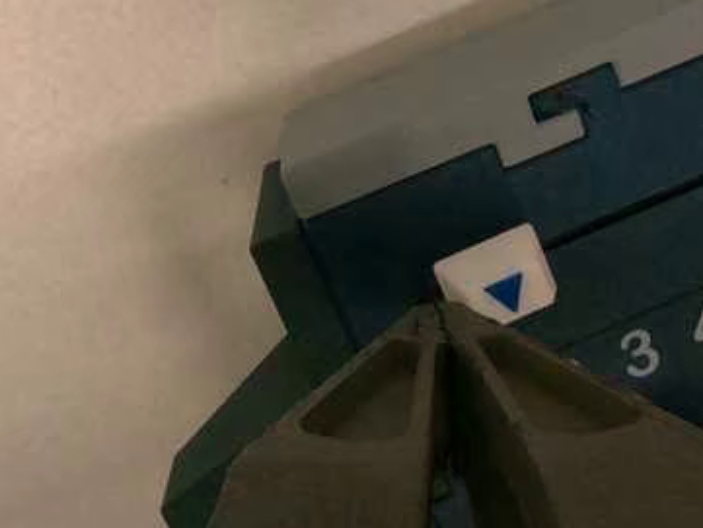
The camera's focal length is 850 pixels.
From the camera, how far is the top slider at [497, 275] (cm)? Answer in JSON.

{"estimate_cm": 14.9}

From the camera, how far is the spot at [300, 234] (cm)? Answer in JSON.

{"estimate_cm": 15.2}

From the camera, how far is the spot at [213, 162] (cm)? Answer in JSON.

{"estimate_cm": 23.4}

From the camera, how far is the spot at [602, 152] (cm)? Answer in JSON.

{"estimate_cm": 15.1}

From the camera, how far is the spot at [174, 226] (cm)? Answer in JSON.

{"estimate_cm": 23.9}

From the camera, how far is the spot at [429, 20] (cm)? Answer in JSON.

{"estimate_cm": 22.6}

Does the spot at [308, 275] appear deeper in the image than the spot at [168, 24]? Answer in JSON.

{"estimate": false}

